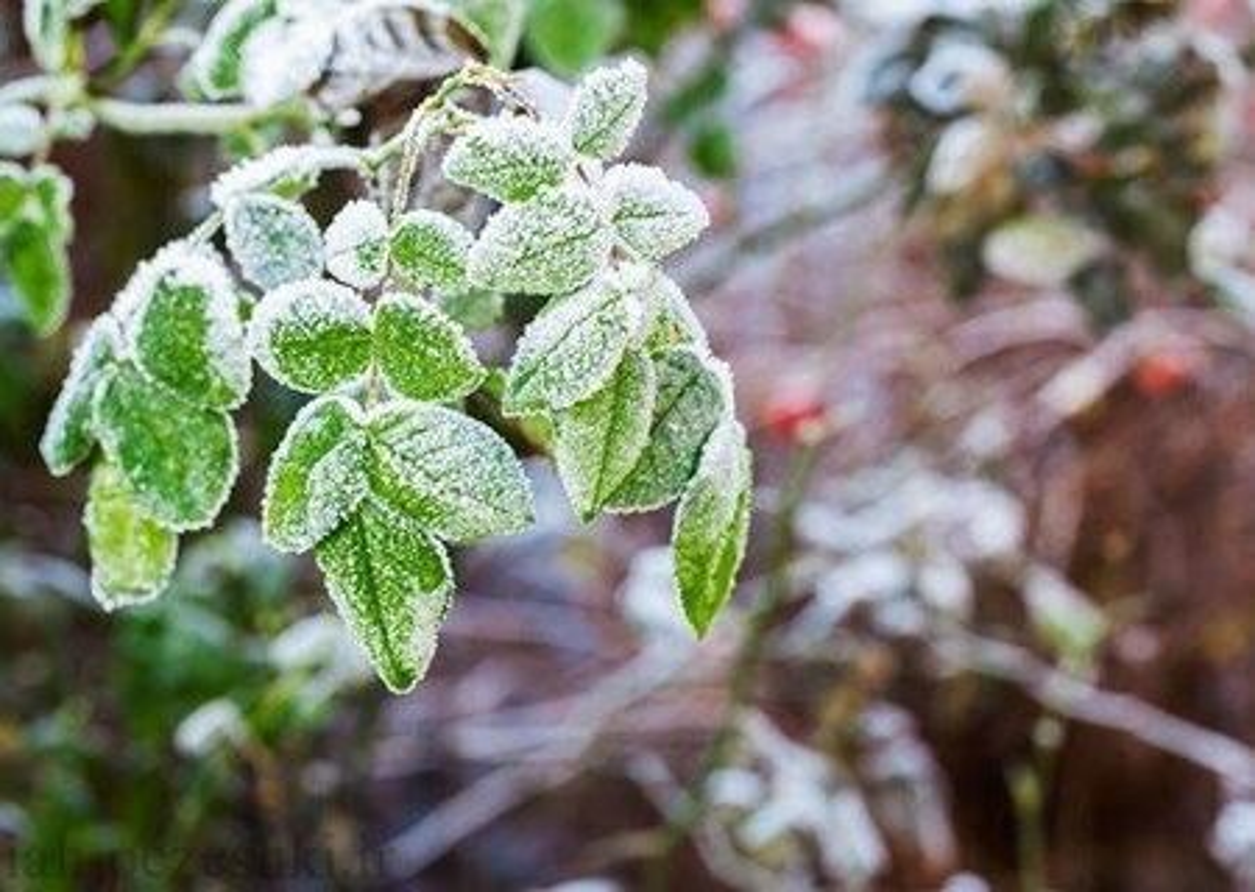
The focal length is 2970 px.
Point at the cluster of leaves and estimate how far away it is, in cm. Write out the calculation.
Position in the image: (416, 369)
Endpoints: (43, 447), (690, 313)
Size in the image = sqrt((690 - 43)^2 + (447 - 313)^2) = 661 px
True size ≈ 9.2 cm
Depth = focal length * true size / size in the image = 2970 * 9.2 / 661 = 41.3 cm
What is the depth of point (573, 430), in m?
0.406
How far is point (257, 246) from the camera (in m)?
0.445
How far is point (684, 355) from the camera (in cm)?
41.9
